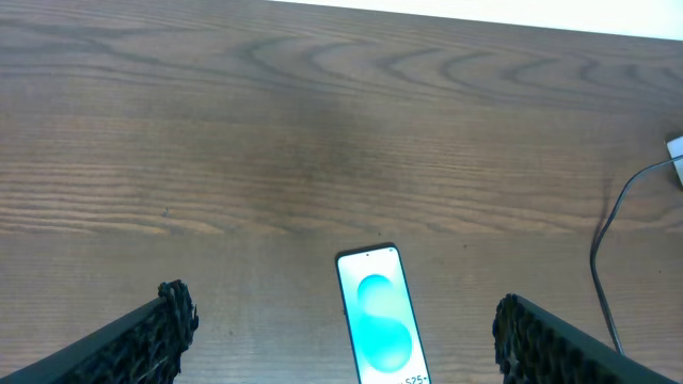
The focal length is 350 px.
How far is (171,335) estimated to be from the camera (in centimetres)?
9.4

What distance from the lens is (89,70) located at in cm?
43.4

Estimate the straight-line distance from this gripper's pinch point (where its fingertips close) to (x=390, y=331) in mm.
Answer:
308

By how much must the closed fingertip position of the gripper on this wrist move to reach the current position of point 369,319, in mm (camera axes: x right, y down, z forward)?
(29, 105, 282)

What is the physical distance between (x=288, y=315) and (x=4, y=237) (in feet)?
1.01

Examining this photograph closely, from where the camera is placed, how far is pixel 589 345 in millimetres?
67

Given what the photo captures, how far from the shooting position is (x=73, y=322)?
34.2 centimetres

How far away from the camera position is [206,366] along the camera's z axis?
0.35m

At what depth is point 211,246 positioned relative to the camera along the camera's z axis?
385 millimetres

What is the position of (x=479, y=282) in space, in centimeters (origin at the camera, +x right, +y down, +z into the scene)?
(16.3, 10.9, 41.7)

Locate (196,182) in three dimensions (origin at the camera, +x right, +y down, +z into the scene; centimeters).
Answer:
(-17.3, -1.1, 40.7)

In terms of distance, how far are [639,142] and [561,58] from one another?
0.18 metres

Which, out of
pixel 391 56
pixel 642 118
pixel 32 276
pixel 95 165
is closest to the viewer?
pixel 32 276

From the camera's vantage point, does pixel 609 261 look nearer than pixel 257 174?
No

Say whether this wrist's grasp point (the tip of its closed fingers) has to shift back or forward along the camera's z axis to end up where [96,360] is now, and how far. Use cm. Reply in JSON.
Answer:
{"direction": "back", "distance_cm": 3.0}

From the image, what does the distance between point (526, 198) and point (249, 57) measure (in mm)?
423

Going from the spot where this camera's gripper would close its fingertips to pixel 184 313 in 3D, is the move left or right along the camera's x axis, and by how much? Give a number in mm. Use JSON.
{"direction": "left", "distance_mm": 45}

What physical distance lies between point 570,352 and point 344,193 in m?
0.36

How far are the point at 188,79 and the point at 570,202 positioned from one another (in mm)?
539

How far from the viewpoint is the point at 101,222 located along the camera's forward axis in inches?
14.84

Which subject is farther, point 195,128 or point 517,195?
point 517,195

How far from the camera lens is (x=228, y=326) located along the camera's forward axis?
0.36 metres

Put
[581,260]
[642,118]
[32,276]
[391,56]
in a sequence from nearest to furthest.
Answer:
[32,276] < [581,260] < [391,56] < [642,118]

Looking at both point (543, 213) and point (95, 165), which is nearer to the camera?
point (95, 165)

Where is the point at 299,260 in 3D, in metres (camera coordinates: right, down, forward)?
(-0.051, 0.078, 0.394)

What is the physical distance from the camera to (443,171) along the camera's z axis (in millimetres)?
459

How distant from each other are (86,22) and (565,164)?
2.246 feet
